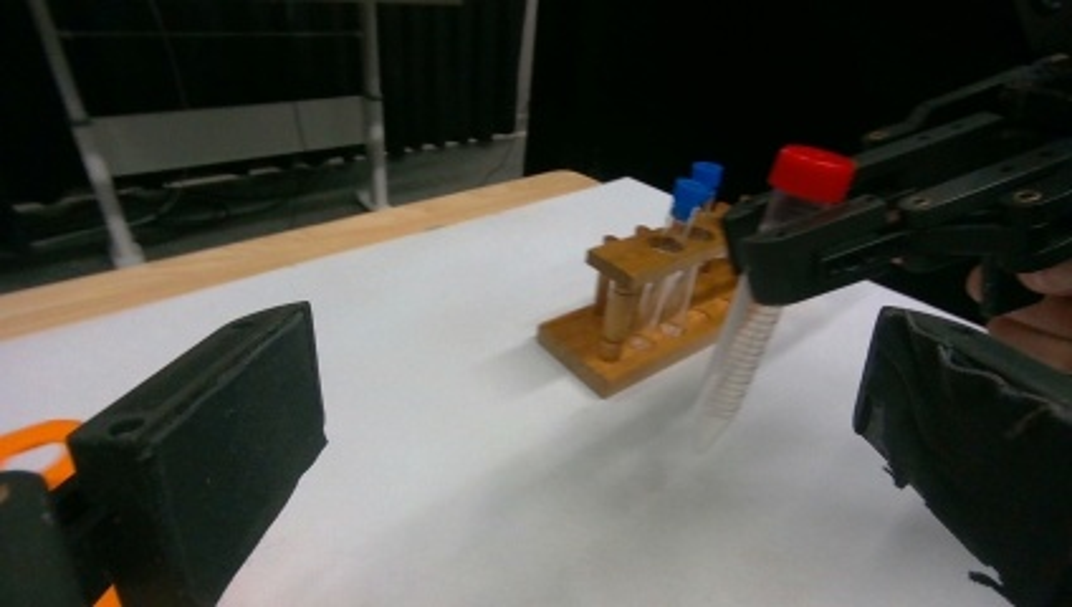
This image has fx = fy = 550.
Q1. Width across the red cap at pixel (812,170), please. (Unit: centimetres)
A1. ~2.1 cm

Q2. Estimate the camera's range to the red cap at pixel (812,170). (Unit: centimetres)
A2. ~16.2 cm

